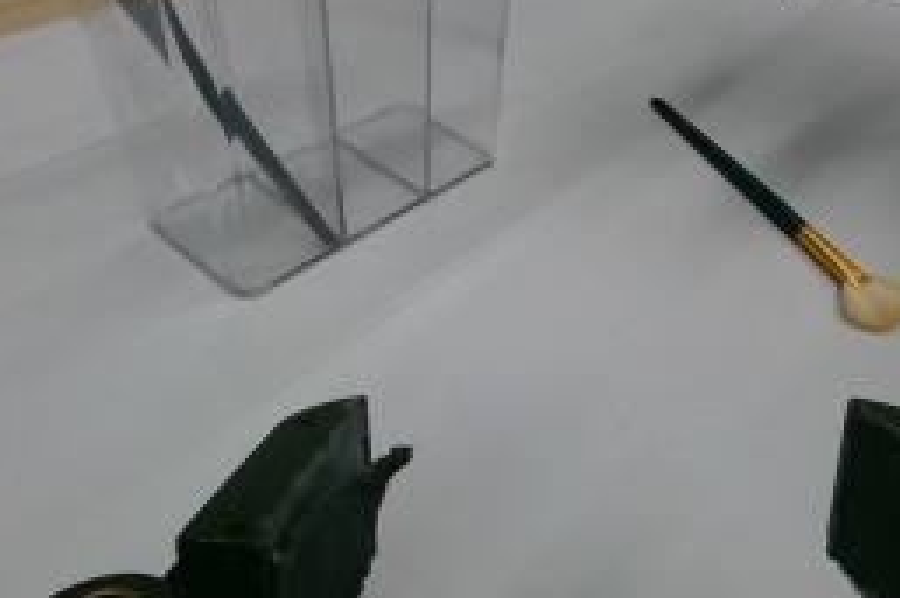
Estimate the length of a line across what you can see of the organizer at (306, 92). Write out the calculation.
True size: about 13.2 cm
Edge pixels: (120, 138), (492, 138)
Size in the image = 492 - 120 = 372 px
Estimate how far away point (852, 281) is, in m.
0.29
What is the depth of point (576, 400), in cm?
24.3
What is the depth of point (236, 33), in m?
0.19
